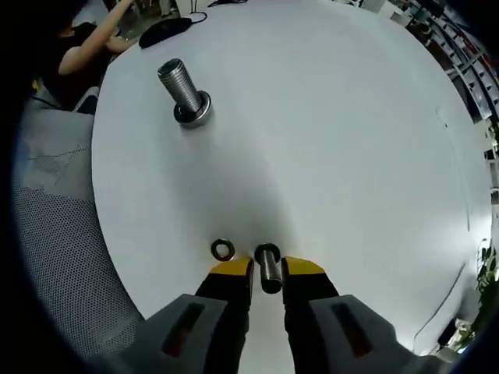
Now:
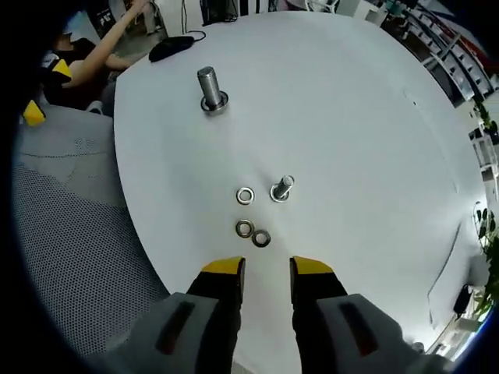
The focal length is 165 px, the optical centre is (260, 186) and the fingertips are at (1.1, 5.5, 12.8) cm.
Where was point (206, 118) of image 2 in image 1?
[182, 131]
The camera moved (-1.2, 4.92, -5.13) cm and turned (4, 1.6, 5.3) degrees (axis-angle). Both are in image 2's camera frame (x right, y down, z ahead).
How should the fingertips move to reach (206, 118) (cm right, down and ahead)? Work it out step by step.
Match in image 1: (182, 131)
Lens distortion: large, but it has little effect on this depth
Without the rotation = (182, 131) rotated by (-4, -1.6, -5.3) degrees = (174, 150)
Parallax in x = 174 - 206 = -32 px
Pixels from centre = 174 - 260 = -86 px
Depth = (focal length * move right - pixels from centre * move ahead) / parallax = (165 * (-1.2) - (-86) * (-5.13)) / (-32) = (-198 - 441.18) / (-32) = -639.18 / (-32) = 20.0 cm
Right of the camera ~ -7.3 cm
Down from the camera ~ -9.1 cm
From the fingertips = (right, down, depth) - fingertips = (-7.3, -9.1, 20.0) - (1.1, 5.5, 12.8) = (-8.4, -14.6, 7.2) cm
Between the fingers? no
